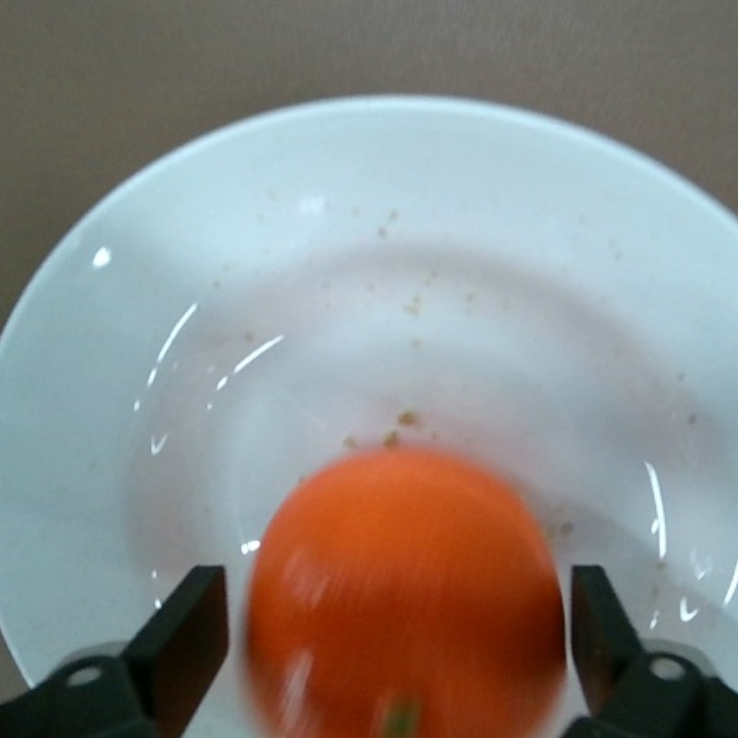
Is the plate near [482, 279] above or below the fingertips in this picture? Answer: above
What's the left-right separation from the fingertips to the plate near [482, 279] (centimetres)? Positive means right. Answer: 2.1
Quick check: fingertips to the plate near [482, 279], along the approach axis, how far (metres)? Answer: 0.011
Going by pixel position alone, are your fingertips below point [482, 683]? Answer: no
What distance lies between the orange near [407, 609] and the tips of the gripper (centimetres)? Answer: 4.2
